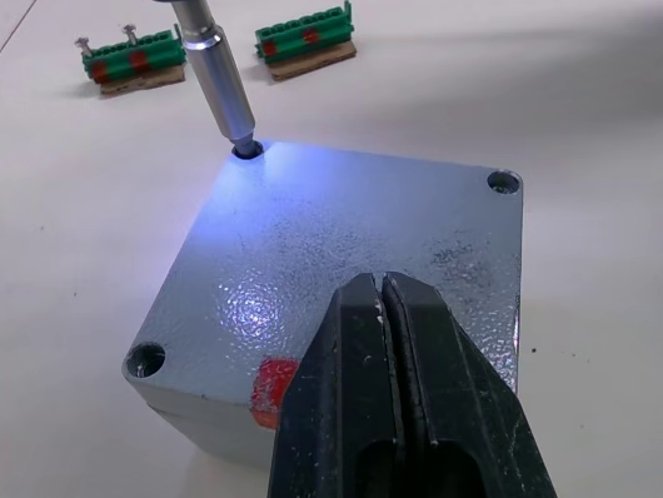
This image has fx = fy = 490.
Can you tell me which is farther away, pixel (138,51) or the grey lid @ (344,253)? pixel (138,51)
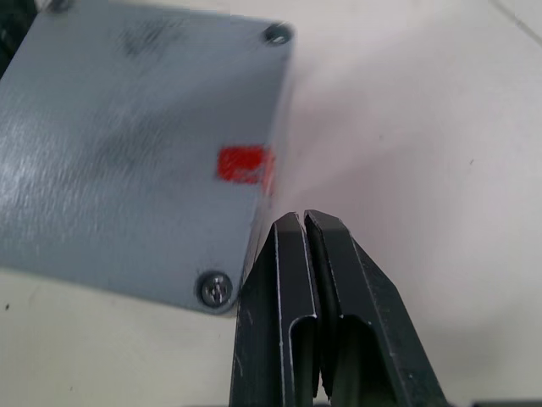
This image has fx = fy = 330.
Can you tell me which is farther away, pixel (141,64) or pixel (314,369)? pixel (141,64)
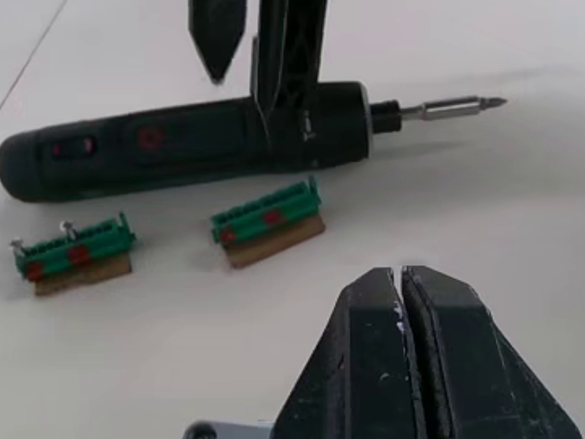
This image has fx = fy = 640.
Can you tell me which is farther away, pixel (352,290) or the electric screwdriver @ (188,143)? electric screwdriver @ (188,143)
